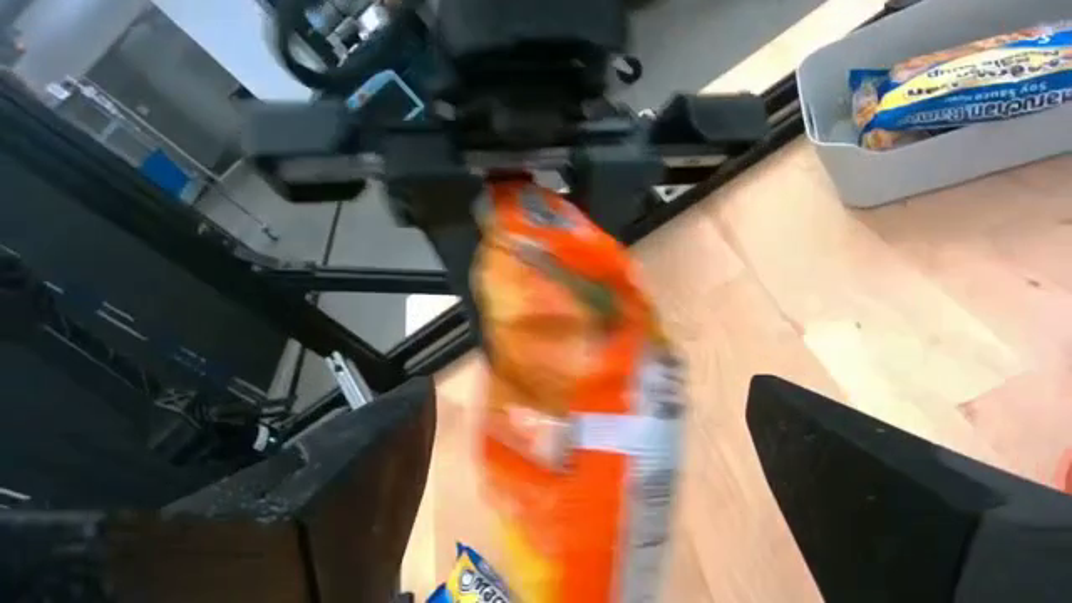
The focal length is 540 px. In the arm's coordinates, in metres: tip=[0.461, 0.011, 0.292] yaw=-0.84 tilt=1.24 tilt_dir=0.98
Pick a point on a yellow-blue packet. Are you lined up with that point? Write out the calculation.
Yellow-blue packet: pixel (963, 92)
Where the gripper would land if it went straight down: (590, 397)
Error right in the image ~ 0.184 m
Error up in the image ~ 0.286 m
Image right, in the arm's axes = (cos(yaw), sin(yaw)) = (cos(-0.84), sin(-0.84)) = (0.667, -0.745)
Image up, in the arm's axes = (-sin(yaw), cos(yaw)) = (0.745, 0.667)
Move = error right * image right + error up * image up = 0.184 * (0.667, -0.745) + 0.286 * (0.745, 0.667) = (0.336, 0.054) m
Goal = tip + move = (0.461, 0.011) + (0.336, 0.054) = (0.797, 0.065) m
Distance to move = sqrt(0.336**2 + 0.054**2) = 0.340 m
Lined up (within 0.02 m)? 0.340 >= 0.02, so no
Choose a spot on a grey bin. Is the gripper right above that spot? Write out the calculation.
Grey bin: pixel (913, 141)
Where the gripper would land if it went straight down: (590, 397)
Error right in the image ~ 0.153 m
Error up in the image ~ 0.293 m
Image right, in the arm's axes = (cos(yaw), sin(yaw)) = (cos(-0.84), sin(-0.84)) = (0.667, -0.745)
Image up, in the arm's axes = (-sin(yaw), cos(yaw)) = (0.745, 0.667)
Move = error right * image right + error up * image up = 0.153 * (0.667, -0.745) + 0.293 * (0.745, 0.667) = (0.320, 0.081) m
Goal = tip + move = (0.461, 0.011) + (0.320, 0.081) = (0.781, 0.092) m
Distance to move = sqrt(0.320**2 + 0.081**2) = 0.330 m
Lined up (within 0.02 m)? 0.330 >= 0.02, so no
